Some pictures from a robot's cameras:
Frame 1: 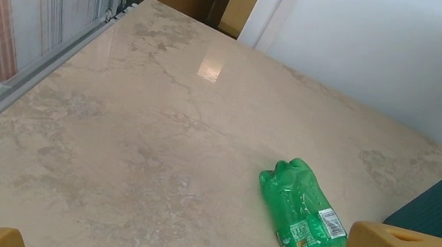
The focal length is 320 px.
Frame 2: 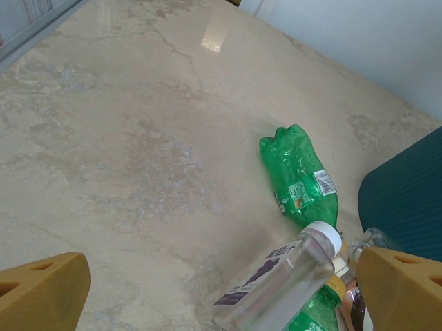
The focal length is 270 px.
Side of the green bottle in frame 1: right.
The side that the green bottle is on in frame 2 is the right.
